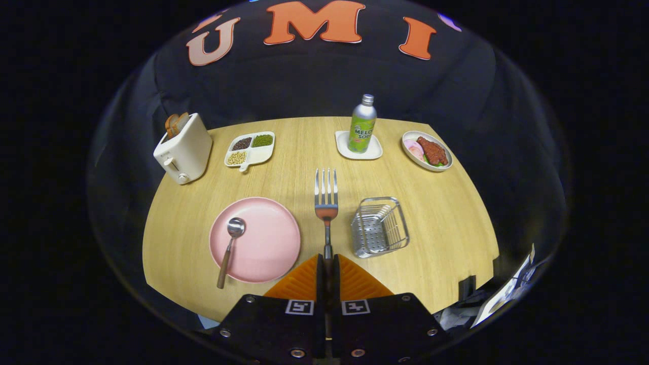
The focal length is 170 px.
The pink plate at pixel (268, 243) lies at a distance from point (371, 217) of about 22 cm.
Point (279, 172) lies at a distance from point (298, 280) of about 37 cm.
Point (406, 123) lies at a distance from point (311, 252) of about 67 cm.
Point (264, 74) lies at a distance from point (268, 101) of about 15 cm.
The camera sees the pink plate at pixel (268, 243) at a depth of 30 cm.
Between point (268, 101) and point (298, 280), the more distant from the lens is point (268, 101).
